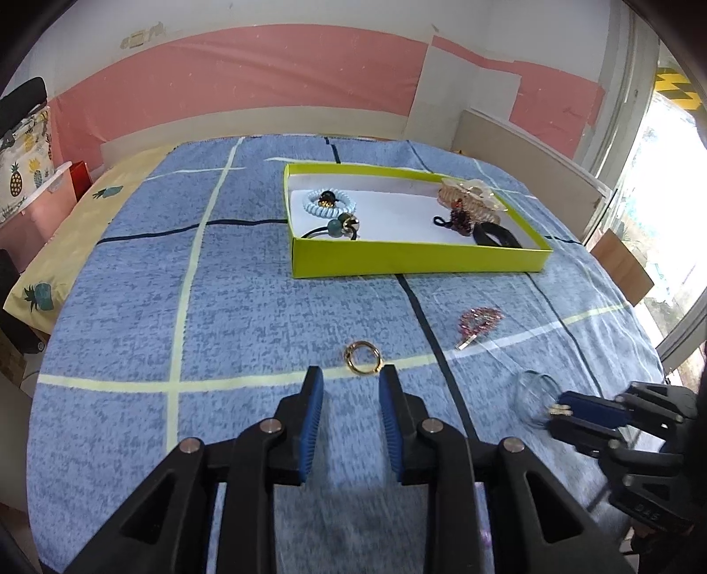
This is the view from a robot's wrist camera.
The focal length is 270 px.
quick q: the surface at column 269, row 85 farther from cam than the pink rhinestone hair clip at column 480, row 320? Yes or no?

yes

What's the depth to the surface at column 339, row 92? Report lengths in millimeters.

1034 mm

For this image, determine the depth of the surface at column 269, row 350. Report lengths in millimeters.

151 mm

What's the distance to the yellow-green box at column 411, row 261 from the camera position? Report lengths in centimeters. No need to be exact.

20 cm

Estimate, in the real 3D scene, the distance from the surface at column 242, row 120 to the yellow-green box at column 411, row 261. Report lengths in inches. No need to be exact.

53 in

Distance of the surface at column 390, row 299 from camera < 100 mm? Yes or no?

no

